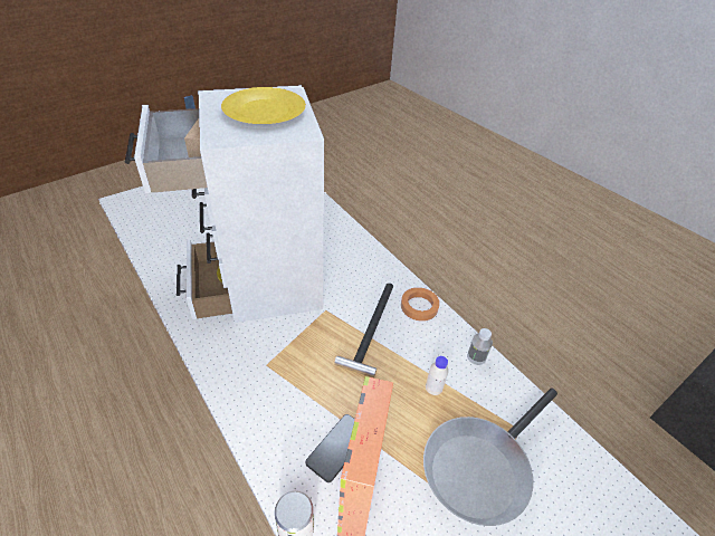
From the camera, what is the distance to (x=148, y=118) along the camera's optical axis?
1.118 metres

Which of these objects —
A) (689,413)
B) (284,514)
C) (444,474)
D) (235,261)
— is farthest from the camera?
(689,413)

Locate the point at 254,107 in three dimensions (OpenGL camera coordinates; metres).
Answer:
(-0.243, 0.377, -1.113)

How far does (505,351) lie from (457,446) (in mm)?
1094

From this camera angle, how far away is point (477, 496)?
1033mm

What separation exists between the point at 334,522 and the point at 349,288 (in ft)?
2.214

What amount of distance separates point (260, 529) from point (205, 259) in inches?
35.36

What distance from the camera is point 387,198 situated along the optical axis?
9.600ft

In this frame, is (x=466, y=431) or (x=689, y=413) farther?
(x=689, y=413)

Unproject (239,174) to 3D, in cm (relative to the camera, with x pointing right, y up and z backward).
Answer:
(-25.7, 20.4, -103.3)

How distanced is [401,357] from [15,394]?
157.7 centimetres

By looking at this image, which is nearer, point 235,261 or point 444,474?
point 444,474

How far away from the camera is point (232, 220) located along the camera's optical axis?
1111mm

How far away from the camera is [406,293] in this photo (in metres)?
1.440

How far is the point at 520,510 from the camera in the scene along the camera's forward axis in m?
0.981

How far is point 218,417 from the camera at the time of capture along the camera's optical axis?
114.3 cm

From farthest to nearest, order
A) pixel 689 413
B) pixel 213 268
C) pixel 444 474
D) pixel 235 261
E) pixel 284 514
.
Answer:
pixel 689 413
pixel 213 268
pixel 235 261
pixel 444 474
pixel 284 514

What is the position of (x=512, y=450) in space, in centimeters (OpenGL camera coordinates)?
(35.7, -42.1, -109.1)

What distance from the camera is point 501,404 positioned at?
3.957 feet

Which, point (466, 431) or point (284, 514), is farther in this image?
point (466, 431)

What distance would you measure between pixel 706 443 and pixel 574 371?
50.6cm

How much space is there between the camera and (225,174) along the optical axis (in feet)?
3.360

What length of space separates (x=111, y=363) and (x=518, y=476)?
5.447 feet
